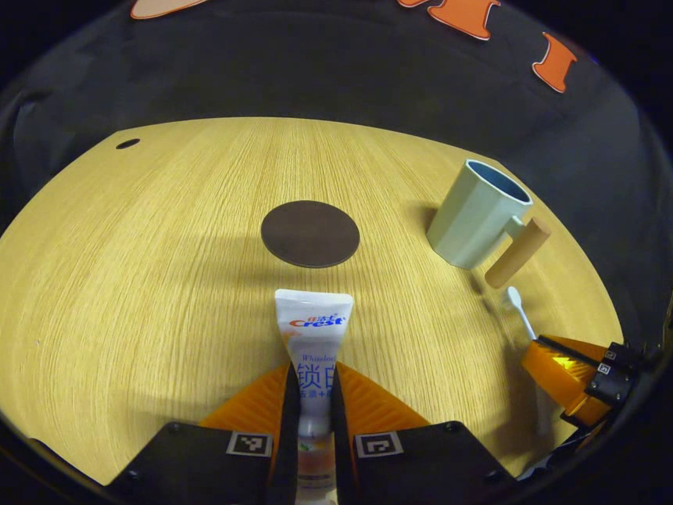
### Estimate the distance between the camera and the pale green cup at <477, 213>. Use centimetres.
That's 20.5 centimetres.

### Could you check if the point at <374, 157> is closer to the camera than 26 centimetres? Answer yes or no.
no

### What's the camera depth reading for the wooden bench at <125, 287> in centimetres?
About 16.8 centimetres.

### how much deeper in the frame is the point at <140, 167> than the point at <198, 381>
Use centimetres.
Roughly 16.3 centimetres farther from the camera.

